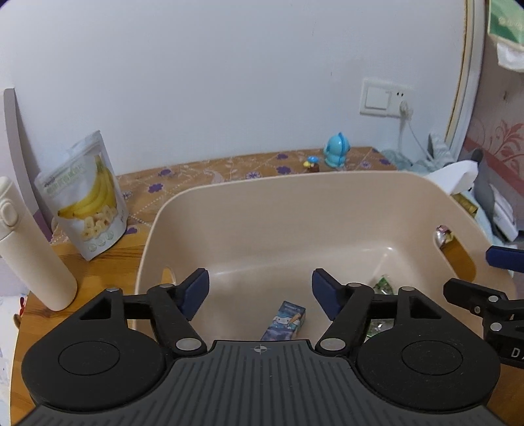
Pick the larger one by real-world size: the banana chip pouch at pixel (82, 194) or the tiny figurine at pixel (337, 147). The banana chip pouch
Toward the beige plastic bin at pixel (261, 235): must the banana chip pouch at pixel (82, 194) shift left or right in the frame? Right
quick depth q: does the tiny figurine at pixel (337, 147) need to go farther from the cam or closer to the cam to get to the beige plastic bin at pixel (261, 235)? Closer
